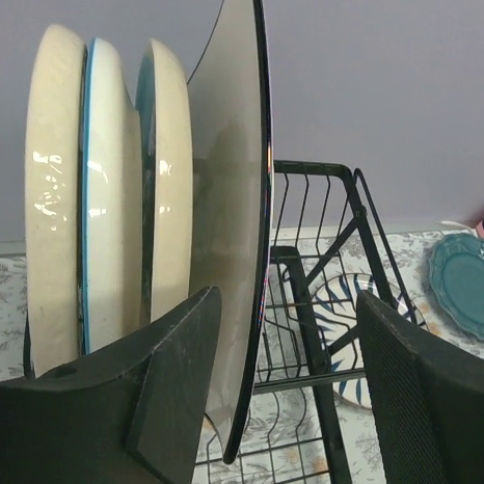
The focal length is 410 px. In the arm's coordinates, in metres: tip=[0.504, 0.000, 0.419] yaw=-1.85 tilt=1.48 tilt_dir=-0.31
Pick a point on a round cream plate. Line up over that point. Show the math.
Round cream plate: at (55, 98)
Where the gripper would land: (186, 447)
Offset right in the picture ≈ -0.098 m
Offset up in the picture ≈ 0.070 m
Picture right, in the arm's axes = (cos(yaw), sin(yaw)) = (cos(-1.85), sin(-1.85)) = (-0.276, -0.961)
Picture up, in the arm's axes = (-sin(yaw), cos(yaw)) = (0.961, -0.276)
Move = offset right × picture right + offset up × picture up = -0.098 × (-0.276, -0.961) + 0.070 × (0.961, -0.276) = (0.094, 0.075) m
Target = tip + move = (0.504, 0.000) + (0.094, 0.075) = (0.598, 0.075) m
Length of the move = √(0.094² + 0.075²) = 0.120 m
Lined up before the move (within 0.02 m)? 0.120 ≥ 0.02, so no
